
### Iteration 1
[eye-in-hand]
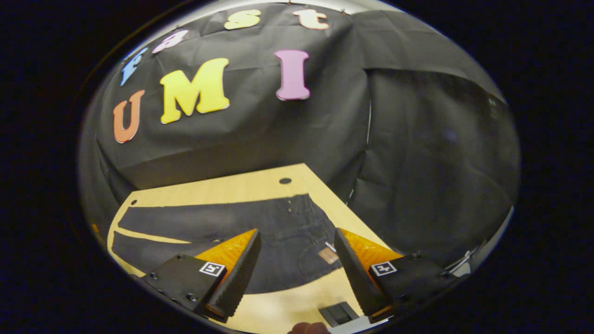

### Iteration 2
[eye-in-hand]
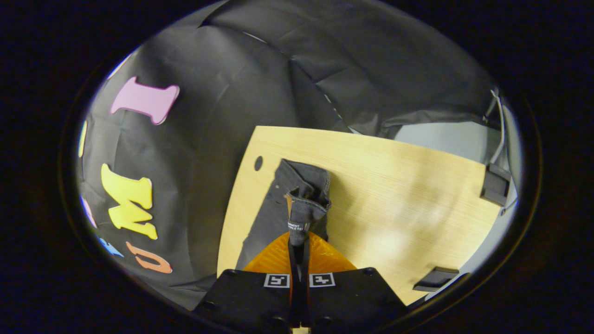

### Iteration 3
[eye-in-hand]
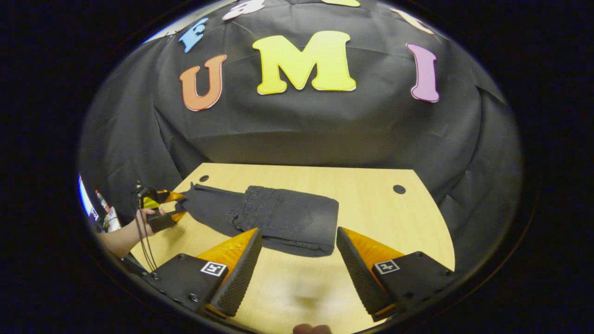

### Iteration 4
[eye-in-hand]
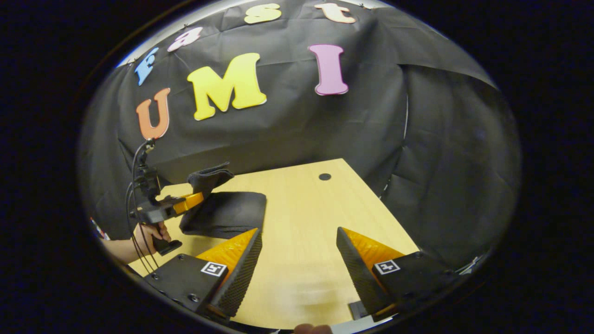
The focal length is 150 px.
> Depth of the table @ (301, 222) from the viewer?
Approximately 39.5 cm
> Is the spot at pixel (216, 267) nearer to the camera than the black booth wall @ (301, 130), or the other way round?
The spot at pixel (216, 267)
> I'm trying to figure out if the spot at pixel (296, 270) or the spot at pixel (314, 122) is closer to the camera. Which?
The spot at pixel (296, 270)
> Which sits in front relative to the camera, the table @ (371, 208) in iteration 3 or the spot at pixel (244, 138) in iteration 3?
The table @ (371, 208) in iteration 3
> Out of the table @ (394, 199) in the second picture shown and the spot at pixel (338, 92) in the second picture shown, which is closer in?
The table @ (394, 199) in the second picture shown
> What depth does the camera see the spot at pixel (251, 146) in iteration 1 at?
Approximately 65.3 cm
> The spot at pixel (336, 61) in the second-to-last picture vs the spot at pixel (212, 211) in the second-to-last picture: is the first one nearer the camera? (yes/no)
Yes
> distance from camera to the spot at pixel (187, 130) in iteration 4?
Approximately 49.0 cm
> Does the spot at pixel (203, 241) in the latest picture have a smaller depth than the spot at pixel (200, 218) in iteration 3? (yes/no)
Yes
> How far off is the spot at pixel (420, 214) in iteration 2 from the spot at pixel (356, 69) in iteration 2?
Approximately 73.0 cm
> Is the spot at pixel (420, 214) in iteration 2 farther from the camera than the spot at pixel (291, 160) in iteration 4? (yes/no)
No
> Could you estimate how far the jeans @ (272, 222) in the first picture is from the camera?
Approximately 37.0 cm
